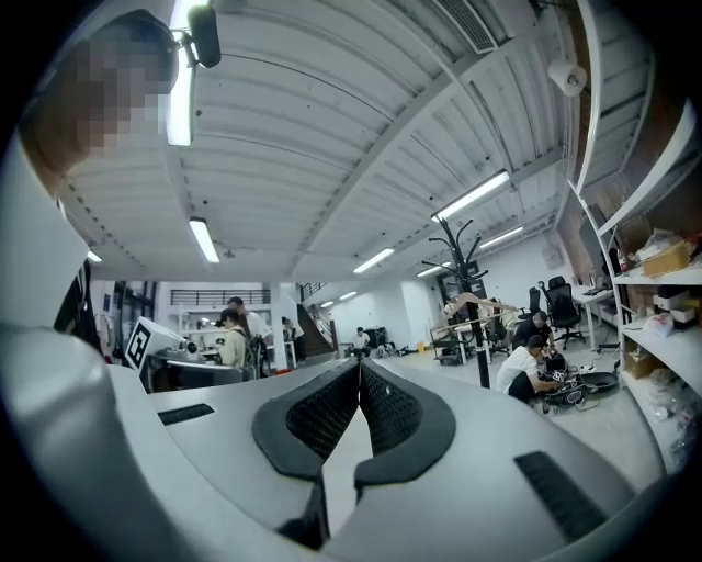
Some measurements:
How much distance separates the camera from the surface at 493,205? Roughly 2.60 m.
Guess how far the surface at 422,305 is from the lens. About 5.21 m.
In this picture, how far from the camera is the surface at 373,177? About 1.85 m.
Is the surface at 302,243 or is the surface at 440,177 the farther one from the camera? The surface at 302,243 is more distant.
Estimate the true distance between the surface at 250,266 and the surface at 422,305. I get 5.18 m.
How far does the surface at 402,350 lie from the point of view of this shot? 4.94 m or so.
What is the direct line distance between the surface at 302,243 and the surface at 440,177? Estimated: 2.65 m.
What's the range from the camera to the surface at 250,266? 3.70 m or so.
